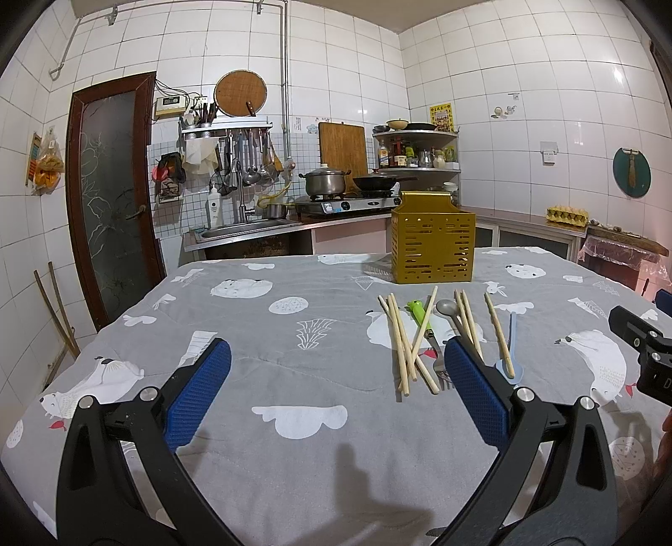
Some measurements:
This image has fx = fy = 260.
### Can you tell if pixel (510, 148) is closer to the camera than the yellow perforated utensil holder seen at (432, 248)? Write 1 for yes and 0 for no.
0

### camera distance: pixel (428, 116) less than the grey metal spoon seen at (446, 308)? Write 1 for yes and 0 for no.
0

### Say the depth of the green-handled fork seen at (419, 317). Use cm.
32.7 cm

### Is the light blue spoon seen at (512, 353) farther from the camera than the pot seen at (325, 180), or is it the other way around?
The pot

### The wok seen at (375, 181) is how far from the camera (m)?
1.649 m

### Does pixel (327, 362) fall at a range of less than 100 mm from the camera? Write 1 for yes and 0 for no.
0

